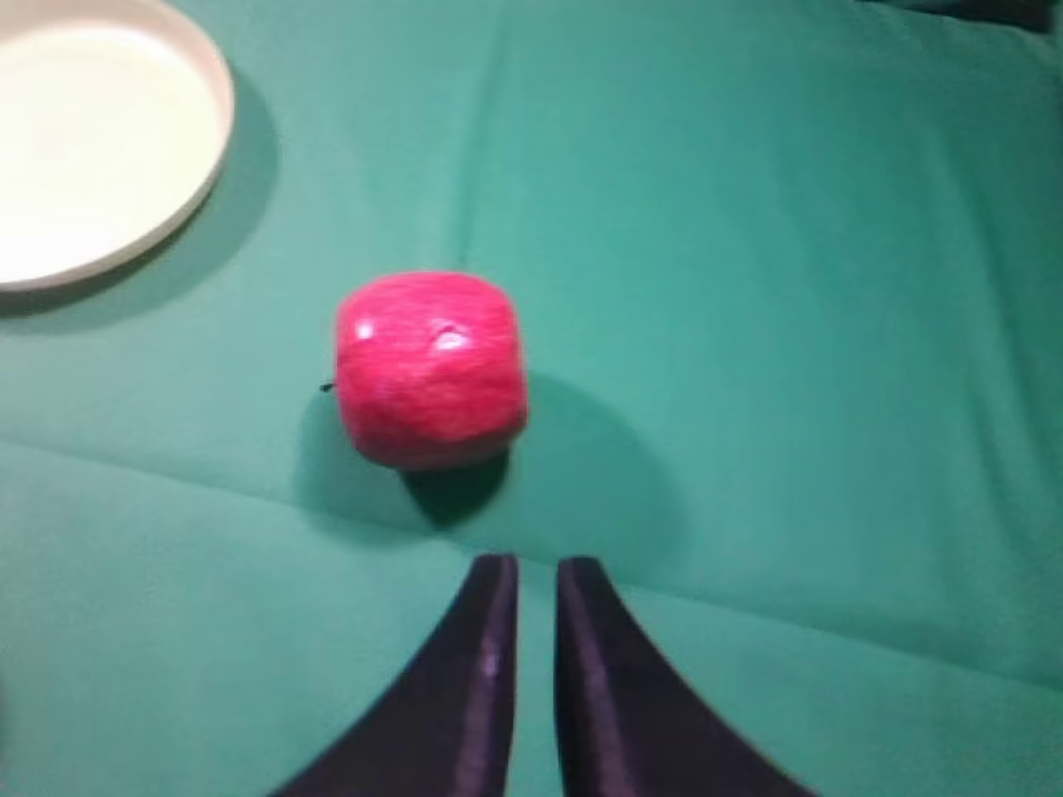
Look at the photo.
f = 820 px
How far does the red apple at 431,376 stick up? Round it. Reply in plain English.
In this pose, the height of the red apple at 431,376 is 3in.
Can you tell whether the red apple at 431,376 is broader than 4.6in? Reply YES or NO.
NO
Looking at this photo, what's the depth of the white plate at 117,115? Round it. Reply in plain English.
Seen from the camera, the white plate at 117,115 lies at a depth of 16in.
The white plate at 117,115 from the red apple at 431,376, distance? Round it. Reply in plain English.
The distance of the white plate at 117,115 from the red apple at 431,376 is about 10in.
